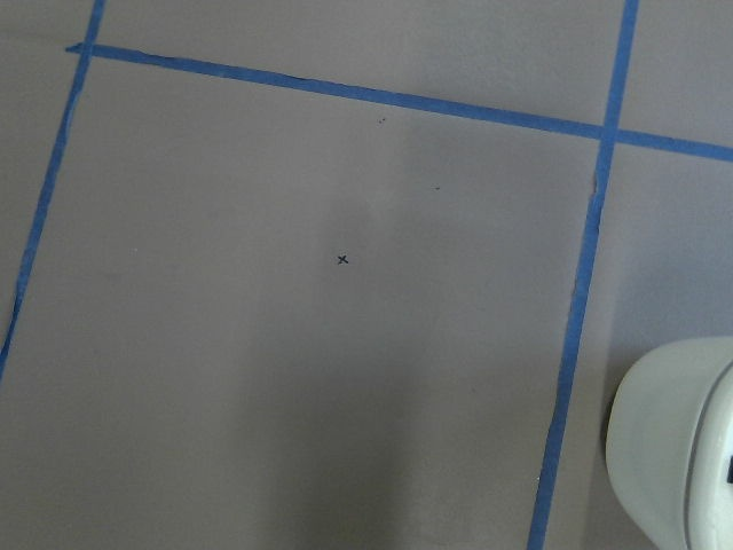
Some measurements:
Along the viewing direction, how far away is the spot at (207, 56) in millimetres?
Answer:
Around 408 millimetres
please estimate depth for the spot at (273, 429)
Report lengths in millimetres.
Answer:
Around 374 millimetres
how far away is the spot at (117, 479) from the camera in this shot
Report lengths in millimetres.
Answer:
Around 379 millimetres
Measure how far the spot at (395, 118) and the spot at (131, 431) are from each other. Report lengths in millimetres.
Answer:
Around 298 millimetres
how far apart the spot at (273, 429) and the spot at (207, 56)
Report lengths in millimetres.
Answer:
Around 285 millimetres
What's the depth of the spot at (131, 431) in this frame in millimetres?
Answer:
Around 382 millimetres
